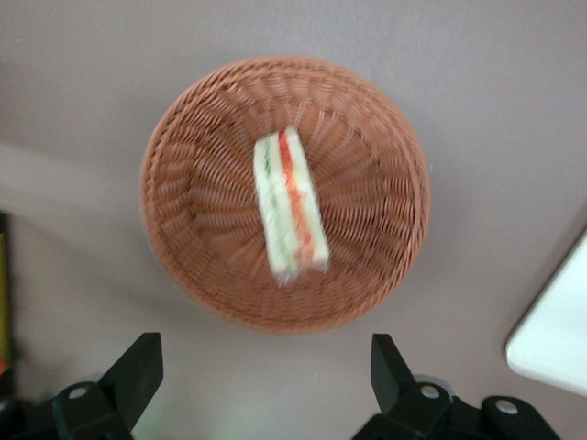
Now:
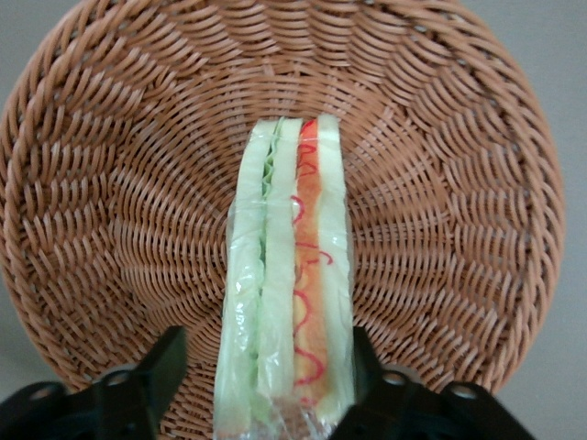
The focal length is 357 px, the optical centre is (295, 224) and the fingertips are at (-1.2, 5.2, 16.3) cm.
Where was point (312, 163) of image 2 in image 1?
[287, 155]
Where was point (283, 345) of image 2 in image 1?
[292, 231]
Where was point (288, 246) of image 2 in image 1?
[285, 195]
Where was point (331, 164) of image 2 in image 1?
[297, 152]
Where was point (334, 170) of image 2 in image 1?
[298, 155]
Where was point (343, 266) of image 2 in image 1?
[311, 197]
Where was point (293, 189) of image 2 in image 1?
[282, 169]
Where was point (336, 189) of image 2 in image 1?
[301, 164]
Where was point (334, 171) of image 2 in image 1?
[299, 156]
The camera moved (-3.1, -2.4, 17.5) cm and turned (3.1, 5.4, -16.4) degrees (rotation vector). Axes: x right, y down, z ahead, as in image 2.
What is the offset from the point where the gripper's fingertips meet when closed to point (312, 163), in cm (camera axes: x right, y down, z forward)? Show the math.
Match in image 1: (287, 155)
Lens distortion: small
Corrected for the turn = (287, 155) rotated by (-3.1, -5.4, 16.4) degrees = (271, 170)
Parallax in x = 271 − 312 = -41 px
Pixels from centre = 271 − 295 = -24 px
Depth = (focal length × move right − pixels from centre × move ahead) / parallax = (357 × (-3.1) − (-24) × 17.5) / (-41) = (-1106.7 − (-420)) / (-41) = -686.7 / (-41) = 16.7 cm
Right of the camera = (x − centre x) × depth / focal length = (312 − 295) × 16.7 / 357 = 0.8 cm
Down from the camera = (y − centre y) × depth / focal length = (163 − 224) × 16.7 / 357 = -2.9 cm
Offset = (right, down, depth) − fingertips = (0.8, -2.9, 16.7) − (-1.2, 5.2, 16.3) = (2.0, -8.1, 0.4) cm
Would the fingertips close on that exact spot? no
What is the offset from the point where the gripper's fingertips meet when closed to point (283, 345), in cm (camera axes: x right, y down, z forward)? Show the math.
Match in image 1: (292, 231)
Lens distortion: small
Corrected for the turn = (292, 231) rotated by (-3.1, -5.4, 16.4) degrees = (254, 244)
Parallax in y = 244 − 345 = -101 px
Pixels from centre = 244 − 224 = 20 px
Depth = (focal length × move down − pixels from centre × move ahead) / parallax = (357 × (-2.4) − 20 × 17.5) / (-101) = (-856.8 − 350) / (-101) = -1206.8 / (-101) = 11.9 cm
Right of the camera = (x − centre x) × depth / focal length = (283 − 295) × 11.9 / 357 = -0.4 cm
Down from the camera = (y − centre y) × depth / focal length = (345 − 224) × 11.9 / 357 = 4.0 cm
Offset = (right, down, depth) − fingertips = (-0.4, 4.0, 11.9) − (-1.2, 5.2, 16.3) = (0.8, -1.2, -4.4) cm
Would the fingertips close on that exact spot? no
